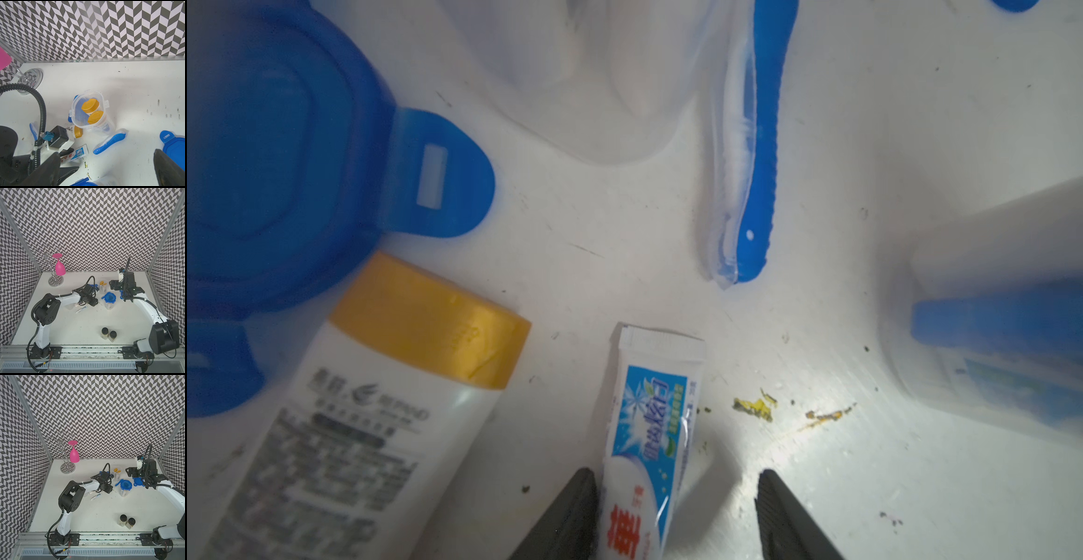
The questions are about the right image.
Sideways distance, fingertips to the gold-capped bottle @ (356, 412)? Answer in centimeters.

Close to 6.5 cm left.

